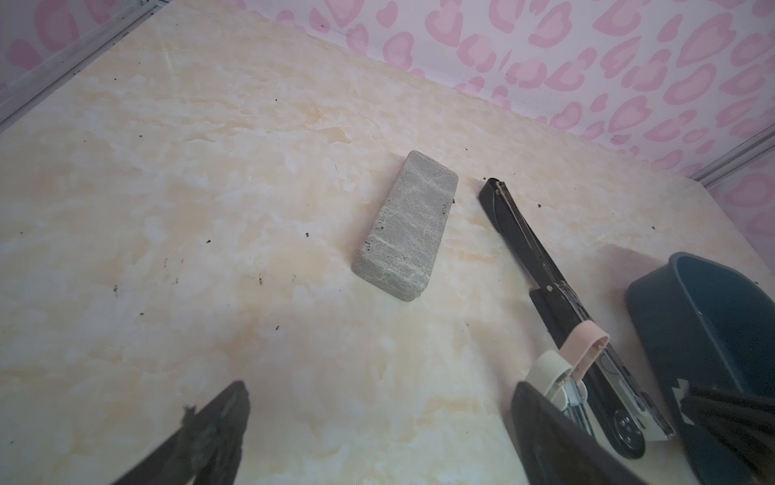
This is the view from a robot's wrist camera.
(1) Left or right: where is the grey speckled block at 396,255 relative to the jaws?
[1] right
[2] left
Solution: 1
(2) How far forward must the end effector still travel before its fingertips draw level with the grey speckled block at 396,255?
[1] 14 centimetres
[2] 27 centimetres
[3] 90 centimetres
[4] 49 centimetres
Solution: 1
